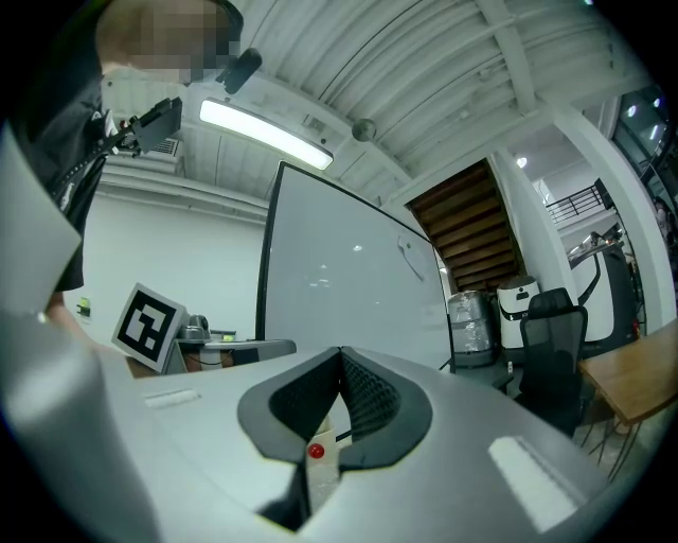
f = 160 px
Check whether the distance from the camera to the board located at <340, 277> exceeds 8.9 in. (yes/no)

yes

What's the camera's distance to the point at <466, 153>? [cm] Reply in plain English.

The point at <466, 153> lies at roughly 112.9 cm from the camera.

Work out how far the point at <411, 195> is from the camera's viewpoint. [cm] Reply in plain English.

Measured from the camera, the point at <411, 195> is 177.4 cm away.

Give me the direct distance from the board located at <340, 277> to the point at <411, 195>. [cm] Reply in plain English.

The distance from the board located at <340, 277> to the point at <411, 195> is 178.2 cm.

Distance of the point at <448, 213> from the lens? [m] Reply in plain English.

From where the picture was taken, the point at <448, 213> is about 1.945 m away.

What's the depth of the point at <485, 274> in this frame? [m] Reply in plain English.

The point at <485, 274> lies at roughly 2.108 m from the camera.

